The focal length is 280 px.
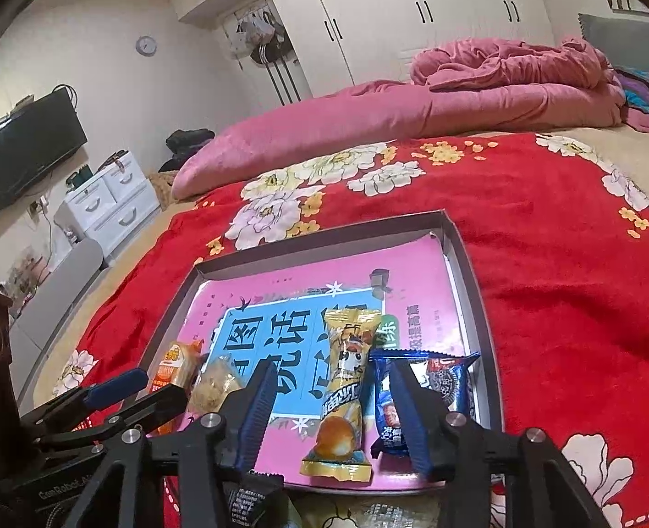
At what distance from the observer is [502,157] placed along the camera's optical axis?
0.324m

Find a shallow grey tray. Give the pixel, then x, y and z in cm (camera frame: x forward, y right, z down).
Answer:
(474,284), at (17.3, 10.2, 1.2)

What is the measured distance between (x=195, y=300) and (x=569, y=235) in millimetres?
414

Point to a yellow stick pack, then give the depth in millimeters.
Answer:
(346, 385), 150 millimeters

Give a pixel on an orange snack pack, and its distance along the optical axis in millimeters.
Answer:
(174, 362), 221 millimeters

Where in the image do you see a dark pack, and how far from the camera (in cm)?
(252, 518), 9.0 cm

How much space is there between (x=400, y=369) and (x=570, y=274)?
17.5cm

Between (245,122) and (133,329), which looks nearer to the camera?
(133,329)

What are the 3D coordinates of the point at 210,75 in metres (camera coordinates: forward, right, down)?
(2.392, -1.245, -2.083)

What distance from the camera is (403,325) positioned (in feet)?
0.659

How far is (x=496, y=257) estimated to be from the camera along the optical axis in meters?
0.210

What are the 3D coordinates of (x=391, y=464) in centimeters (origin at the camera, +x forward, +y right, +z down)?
(12.7, 3.7, 11.3)

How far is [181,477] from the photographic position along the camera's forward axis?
47mm

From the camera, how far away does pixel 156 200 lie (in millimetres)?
1514

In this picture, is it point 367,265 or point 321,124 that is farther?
point 321,124

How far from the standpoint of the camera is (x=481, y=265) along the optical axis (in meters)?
0.213

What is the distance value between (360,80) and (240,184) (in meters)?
2.175

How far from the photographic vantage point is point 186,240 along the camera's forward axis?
489 mm

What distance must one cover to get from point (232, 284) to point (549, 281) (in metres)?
0.322

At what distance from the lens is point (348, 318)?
0.627 ft

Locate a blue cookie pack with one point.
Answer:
(440,385)
